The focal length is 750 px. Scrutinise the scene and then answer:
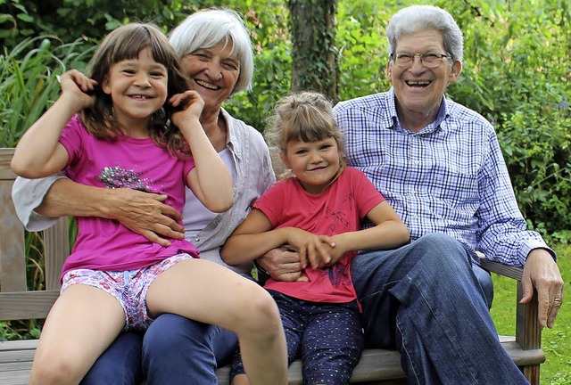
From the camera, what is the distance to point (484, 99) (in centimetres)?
624

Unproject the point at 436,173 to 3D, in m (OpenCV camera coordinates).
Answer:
(0.61, -0.08, 3.03)

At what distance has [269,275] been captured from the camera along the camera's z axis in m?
2.84

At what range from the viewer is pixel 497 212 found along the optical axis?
120 inches

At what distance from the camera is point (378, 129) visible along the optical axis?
10.2ft

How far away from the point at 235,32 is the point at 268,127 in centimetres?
41

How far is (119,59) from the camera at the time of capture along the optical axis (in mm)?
2465

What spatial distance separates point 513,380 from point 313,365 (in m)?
0.62

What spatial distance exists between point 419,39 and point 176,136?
111 centimetres

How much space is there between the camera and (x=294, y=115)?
9.16 ft

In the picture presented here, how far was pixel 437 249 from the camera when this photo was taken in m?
2.46

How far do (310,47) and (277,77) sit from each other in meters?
1.14

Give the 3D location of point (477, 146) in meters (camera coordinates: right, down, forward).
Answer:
(0.79, -0.19, 3.09)

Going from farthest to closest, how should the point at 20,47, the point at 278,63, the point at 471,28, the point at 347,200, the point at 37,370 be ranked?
the point at 471,28 > the point at 278,63 > the point at 20,47 > the point at 347,200 > the point at 37,370

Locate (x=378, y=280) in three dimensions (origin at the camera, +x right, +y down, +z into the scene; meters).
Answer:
(0.33, 0.31, 2.65)

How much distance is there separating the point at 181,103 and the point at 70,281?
73cm

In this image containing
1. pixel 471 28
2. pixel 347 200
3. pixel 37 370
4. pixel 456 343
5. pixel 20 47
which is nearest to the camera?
pixel 37 370

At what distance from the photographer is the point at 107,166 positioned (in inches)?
96.5

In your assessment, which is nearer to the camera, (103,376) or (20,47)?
(103,376)

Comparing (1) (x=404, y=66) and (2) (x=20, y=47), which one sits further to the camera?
(2) (x=20, y=47)

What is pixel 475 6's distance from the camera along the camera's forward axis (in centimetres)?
644

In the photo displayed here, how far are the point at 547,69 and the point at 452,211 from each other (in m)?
4.26

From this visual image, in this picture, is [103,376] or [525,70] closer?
[103,376]
